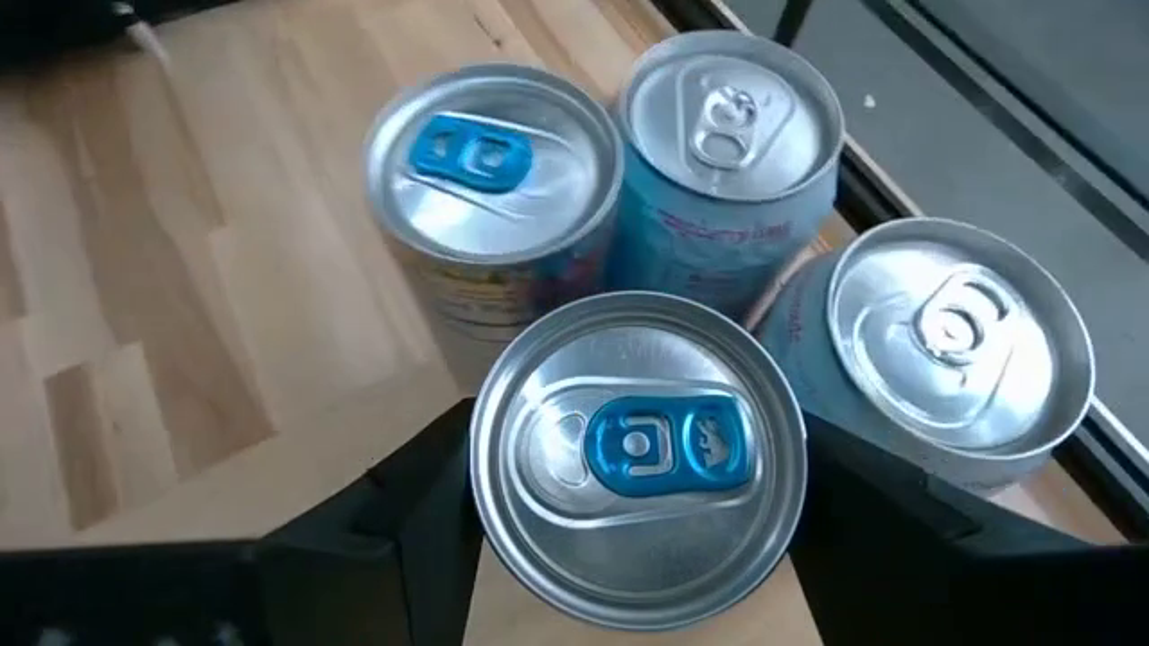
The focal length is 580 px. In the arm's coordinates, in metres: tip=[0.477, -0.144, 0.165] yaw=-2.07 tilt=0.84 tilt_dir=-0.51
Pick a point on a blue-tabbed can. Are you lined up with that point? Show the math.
Blue-tabbed can: pixel (640, 456)
Going straight down, the gripper lands at: (642, 421)
Offset right in the image ~ -0.003 m
Offset up in the image ~ -0.012 m
Image right, in the arm's axes = (cos(yaw), sin(yaw)) = (cos(-2.07), sin(-2.07)) = (-0.479, -0.878)
Image up, in the arm's axes = (-sin(yaw), cos(yaw)) = (0.878, -0.479)
Move = offset right * image right + offset up * image up = -0.003 * (-0.479, -0.878) + (-0.012) * (0.878, -0.479) = (-0.009, 0.008) m
New position = tip + move = (0.477, -0.144) + (-0.009, 0.008) = (0.468, -0.136) m
Distance to move = sqrt((-0.009)**2 + 0.008**2) = 0.012 m
Lined up (within 0.02 m)? 0.012 < 0.02, so yes
